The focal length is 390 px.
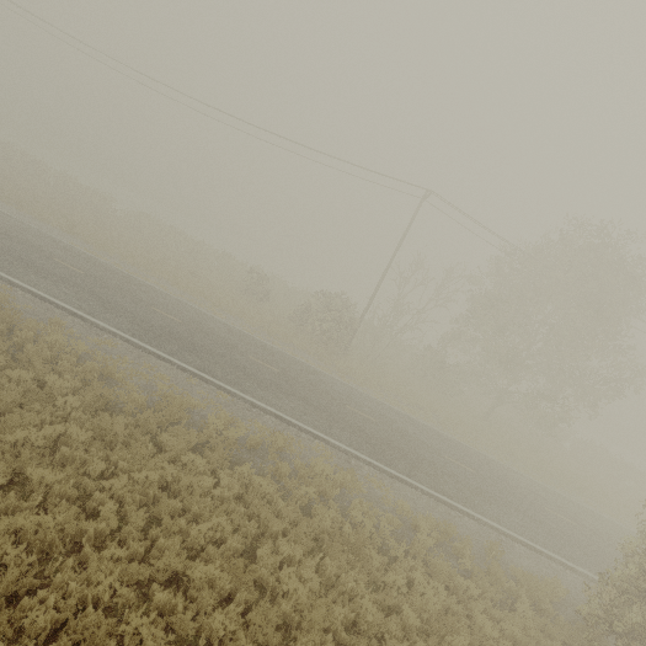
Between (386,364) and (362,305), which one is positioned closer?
(386,364)

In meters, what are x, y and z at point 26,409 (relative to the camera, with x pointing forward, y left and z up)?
(9.07, 6.82, -2.00)

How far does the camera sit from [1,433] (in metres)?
8.05

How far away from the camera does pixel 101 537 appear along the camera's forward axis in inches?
280

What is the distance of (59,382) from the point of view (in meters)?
10.1

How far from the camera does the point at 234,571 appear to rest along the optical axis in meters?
7.28

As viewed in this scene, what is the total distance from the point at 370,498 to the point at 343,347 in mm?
17103

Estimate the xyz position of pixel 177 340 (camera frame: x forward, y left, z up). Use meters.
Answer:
(16.12, 5.92, -0.73)

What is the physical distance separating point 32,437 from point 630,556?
16.7 m

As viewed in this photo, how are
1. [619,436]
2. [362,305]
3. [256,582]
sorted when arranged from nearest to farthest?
1. [256,582]
2. [619,436]
3. [362,305]

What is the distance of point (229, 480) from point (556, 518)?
49.5 ft

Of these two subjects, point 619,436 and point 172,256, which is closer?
point 172,256

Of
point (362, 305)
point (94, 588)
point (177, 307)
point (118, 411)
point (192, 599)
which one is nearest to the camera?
point (94, 588)

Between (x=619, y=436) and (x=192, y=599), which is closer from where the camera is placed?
(x=192, y=599)

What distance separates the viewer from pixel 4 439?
790 centimetres

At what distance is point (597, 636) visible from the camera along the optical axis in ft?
34.6

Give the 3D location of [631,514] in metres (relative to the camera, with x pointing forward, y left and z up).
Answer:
(23.01, -18.37, -11.45)

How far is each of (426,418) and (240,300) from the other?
1427cm

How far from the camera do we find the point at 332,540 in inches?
393

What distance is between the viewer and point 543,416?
2412cm
